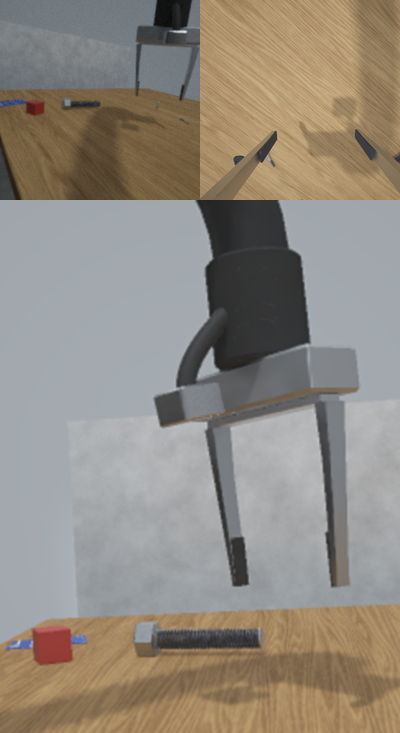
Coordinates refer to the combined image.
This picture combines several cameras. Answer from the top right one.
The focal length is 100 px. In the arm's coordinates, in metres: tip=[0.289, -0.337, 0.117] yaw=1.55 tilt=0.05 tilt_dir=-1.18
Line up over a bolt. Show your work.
Bolt: at (270, 160)
Where the gripper would land: (317, 112)
Error right in the image: about -0.111 m
Error up in the image: about -0.117 m
Image right, in the arm's axes = (cos(yaw), sin(yaw)) = (cos(1.55), sin(1.55)) = (0.021, 1.000)
Image up, in the arm's axes = (-sin(yaw), cos(yaw)) = (-1.000, 0.021)
Move = error right * image right + error up * image up = -0.111 * (0.021, 1.000) + (-0.117) * (-1.000, 0.021) = (0.115, -0.113) m
Goal = tip + move = (0.289, -0.337) + (0.115, -0.113) = (0.404, -0.450) m
Length of the move = sqrt(0.115^2 + (-0.113)^2) = 0.161 m
Lined up before the move (within 0.02 m)? 0.161 >= 0.02, so no
